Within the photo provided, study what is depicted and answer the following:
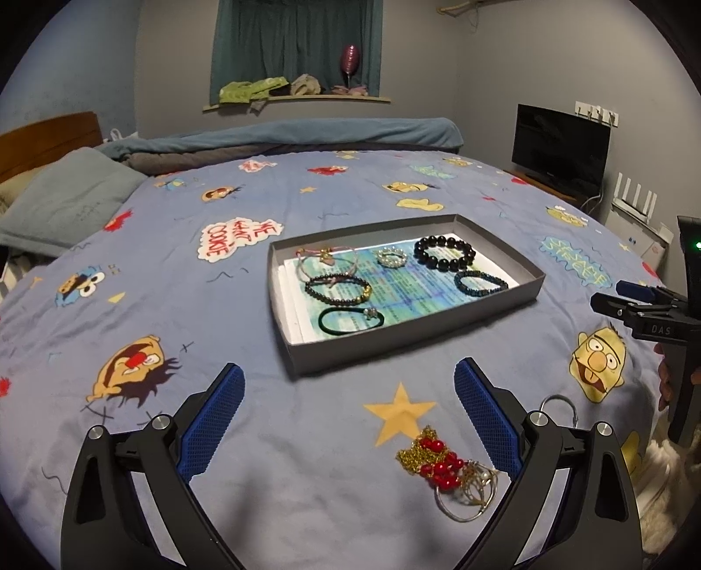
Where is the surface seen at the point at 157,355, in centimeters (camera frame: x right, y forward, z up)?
(-19.8, 21.8, -6.7)

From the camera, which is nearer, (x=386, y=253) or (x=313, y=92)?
(x=386, y=253)

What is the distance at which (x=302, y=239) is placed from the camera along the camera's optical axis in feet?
1.14

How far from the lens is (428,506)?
0.436 ft

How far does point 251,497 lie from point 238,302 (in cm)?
20.9

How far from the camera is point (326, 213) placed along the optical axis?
49.4 cm

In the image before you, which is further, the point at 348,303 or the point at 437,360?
the point at 348,303

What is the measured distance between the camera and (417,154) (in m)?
1.05

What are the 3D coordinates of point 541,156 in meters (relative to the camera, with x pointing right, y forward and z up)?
(1.200, 1.232, 0.841)

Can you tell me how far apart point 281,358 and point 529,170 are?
6.408 feet

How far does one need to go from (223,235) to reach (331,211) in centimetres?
20.8

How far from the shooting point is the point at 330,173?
2.452 feet

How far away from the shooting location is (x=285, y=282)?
31.6 centimetres

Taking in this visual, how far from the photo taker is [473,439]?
16.6 centimetres

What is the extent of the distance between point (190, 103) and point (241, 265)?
2235 millimetres

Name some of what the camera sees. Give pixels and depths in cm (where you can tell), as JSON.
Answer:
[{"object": "silver ring", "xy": [559, 408]}, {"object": "dark hair tie", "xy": [351, 320]}, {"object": "TV", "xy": [561, 149], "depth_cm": 106.3}, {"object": "black bead bracelet", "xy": [445, 251]}, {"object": "pillow", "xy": [66, 202]}, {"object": "shallow grey box", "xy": [421, 327], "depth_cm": 22.0}]

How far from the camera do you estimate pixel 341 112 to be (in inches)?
78.31

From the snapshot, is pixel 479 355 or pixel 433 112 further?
pixel 433 112
